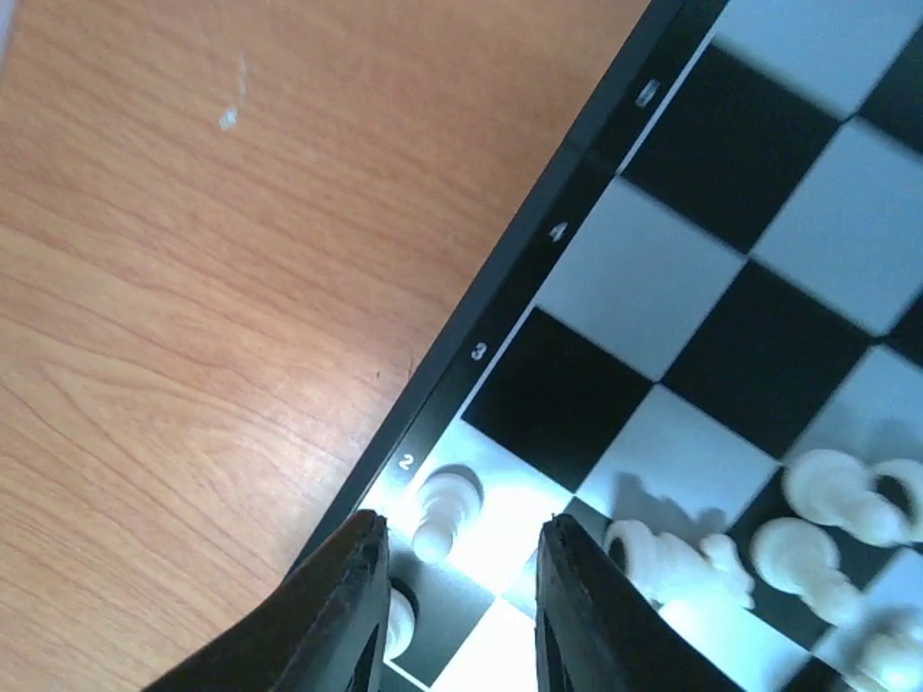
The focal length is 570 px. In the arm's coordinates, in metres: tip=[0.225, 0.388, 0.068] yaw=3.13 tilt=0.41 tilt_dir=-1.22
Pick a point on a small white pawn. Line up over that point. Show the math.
Small white pawn: at (450, 500)
Going straight down, the gripper lands at: (494, 467)
Offset right in the picture ~ -0.008 m
Offset up in the picture ~ -0.005 m
Picture right, in the arm's axes = (cos(yaw), sin(yaw)) = (cos(3.13), sin(3.13)) = (-1.000, 0.012)
Picture up, in the arm's axes = (-sin(yaw), cos(yaw)) = (-0.012, -1.000)
Move = offset right * picture right + offset up * picture up = -0.008 * (-1.000, 0.012) + (-0.005) * (-0.012, -1.000) = (0.008, 0.005) m
Goal = tip + move = (0.225, 0.388) + (0.008, 0.005) = (0.233, 0.393) m
Length of the move = sqrt(0.008**2 + 0.005**2) = 0.009 m
Lined up already (within 0.02 m)? 0.009 < 0.02, so yes
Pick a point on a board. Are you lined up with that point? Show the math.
Board: at (700, 317)
Going straight down, the gripper lands at: (494, 467)
Offset right in the picture ~ 0.045 m
Offset up in the picture ~ 0.035 m
Picture right, in the arm's axes = (cos(yaw), sin(yaw)) = (cos(3.13), sin(3.13)) = (-1.000, 0.012)
Picture up, in the arm's axes = (-sin(yaw), cos(yaw)) = (-0.012, -1.000)
Move = offset right * picture right + offset up * picture up = 0.045 * (-1.000, 0.012) + 0.035 * (-0.012, -1.000) = (-0.045, -0.034) m
Goal = tip + move = (0.225, 0.388) + (-0.045, -0.034) = (0.180, 0.354) m
Length of the move = sqrt((-0.045)**2 + (-0.034)**2) = 0.056 m
Lined up (within 0.02 m)? 0.056 >= 0.02, so no
